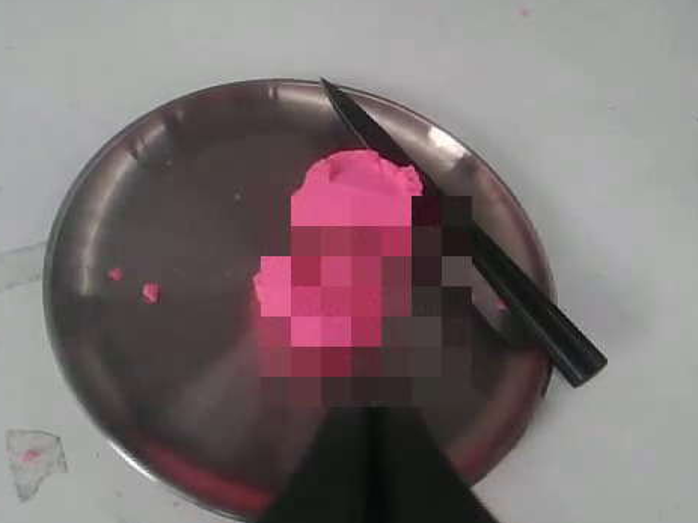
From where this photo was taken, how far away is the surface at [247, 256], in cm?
Approximately 39.2 cm
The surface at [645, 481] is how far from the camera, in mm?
Approximately 371 mm
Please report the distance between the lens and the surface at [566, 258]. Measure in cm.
Approximately 44.3 cm
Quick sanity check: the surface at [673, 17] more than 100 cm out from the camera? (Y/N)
N
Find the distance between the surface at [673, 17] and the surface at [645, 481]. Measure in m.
Approximately 0.411 m
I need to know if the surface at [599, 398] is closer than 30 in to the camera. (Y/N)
Y
